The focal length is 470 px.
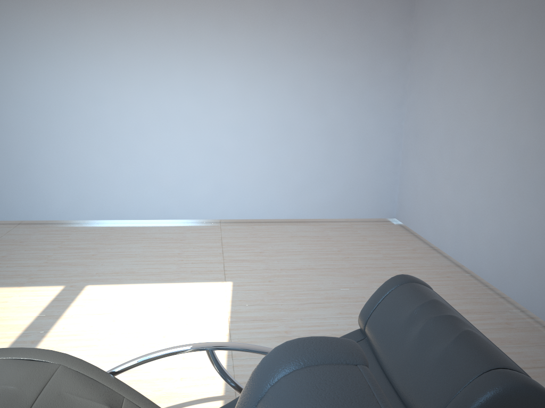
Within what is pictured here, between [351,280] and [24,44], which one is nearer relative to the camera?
[351,280]

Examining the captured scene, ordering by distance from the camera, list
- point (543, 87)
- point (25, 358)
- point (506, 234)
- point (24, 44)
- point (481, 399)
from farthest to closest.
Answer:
point (24, 44), point (506, 234), point (543, 87), point (25, 358), point (481, 399)

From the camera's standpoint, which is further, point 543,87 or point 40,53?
point 40,53

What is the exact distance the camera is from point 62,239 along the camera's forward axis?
510cm

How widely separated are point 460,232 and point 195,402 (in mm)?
3201

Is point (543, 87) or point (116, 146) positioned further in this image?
point (116, 146)

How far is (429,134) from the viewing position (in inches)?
208

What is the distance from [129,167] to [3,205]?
1524mm

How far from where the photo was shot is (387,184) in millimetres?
6126

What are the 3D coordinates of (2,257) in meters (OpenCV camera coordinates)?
(-2.59, 0.51, 4.54)

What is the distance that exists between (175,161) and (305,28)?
2.21 metres

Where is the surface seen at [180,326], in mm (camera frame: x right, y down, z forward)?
(-649, 866, 3316)

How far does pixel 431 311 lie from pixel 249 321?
2054 mm

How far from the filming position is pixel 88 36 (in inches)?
207

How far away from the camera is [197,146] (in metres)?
5.69

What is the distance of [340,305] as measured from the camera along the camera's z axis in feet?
12.2

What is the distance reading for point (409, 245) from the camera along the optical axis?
5.29m

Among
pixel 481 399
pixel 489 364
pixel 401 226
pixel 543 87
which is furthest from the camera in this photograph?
pixel 401 226

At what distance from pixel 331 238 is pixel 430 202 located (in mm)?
1167

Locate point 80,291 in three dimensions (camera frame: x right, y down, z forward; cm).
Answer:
(-156, 72, 383)

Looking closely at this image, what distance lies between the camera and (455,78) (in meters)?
4.72

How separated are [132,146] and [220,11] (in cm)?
186

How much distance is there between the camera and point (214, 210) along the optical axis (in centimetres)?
590
